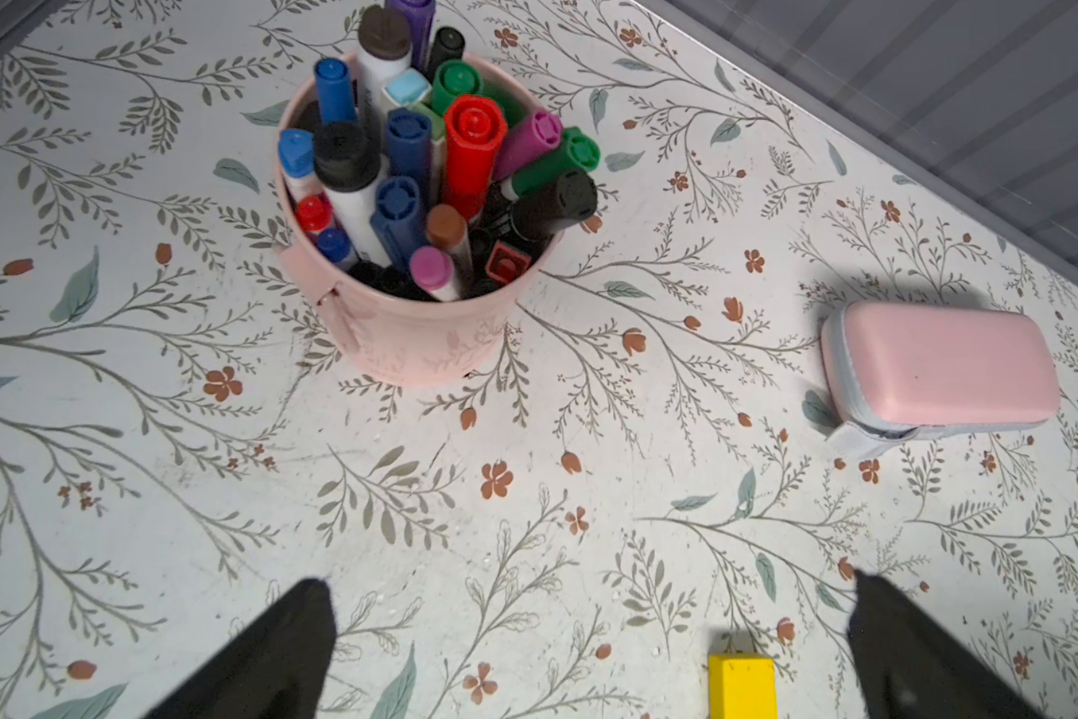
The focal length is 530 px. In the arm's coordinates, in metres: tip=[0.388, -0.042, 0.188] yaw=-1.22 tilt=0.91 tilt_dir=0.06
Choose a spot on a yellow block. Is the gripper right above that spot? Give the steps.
Yellow block: at (744, 700)
Going straight down, the gripper lands at: (458, 564)
Gap right in the image ≈ 0.134 m
Gap up in the image ≈ -0.055 m
Image right, in the arm's axes = (cos(yaw), sin(yaw)) = (cos(-1.22), sin(-1.22)) = (0.344, -0.939)
Image up, in the arm's axes = (-sin(yaw), cos(yaw)) = (0.939, 0.344)
Move = gap right × image right + gap up × image up = 0.134 × (0.344, -0.939) + (-0.055) × (0.939, 0.344) = (-0.006, -0.145) m
Goal = tip + move = (0.388, -0.042) + (-0.006, -0.145) = (0.382, -0.187) m
Length of the move = √((-0.006)² + (-0.145)²) = 0.145 m
Lined up (within 0.02 m)? 0.145 ≥ 0.02, so no
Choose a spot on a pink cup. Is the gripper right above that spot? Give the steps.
Pink cup: at (410, 342)
Going straight down, the gripper lands at: (458, 564)
Gap right in the image ≈ -0.034 m
Gap up in the image ≈ 0.071 m
Image right, in the arm's axes = (cos(yaw), sin(yaw)) = (cos(-1.22), sin(-1.22)) = (0.344, -0.939)
Image up, in the arm's axes = (-sin(yaw), cos(yaw)) = (0.939, 0.344)
Move = gap right × image right + gap up × image up = -0.034 × (0.344, -0.939) + 0.071 × (0.939, 0.344) = (0.055, 0.056) m
Goal = tip + move = (0.388, -0.042) + (0.055, 0.056) = (0.443, 0.014) m
Length of the move = √(0.055² + 0.056²) = 0.078 m
Lined up (within 0.02 m)? 0.078 ≥ 0.02, so no
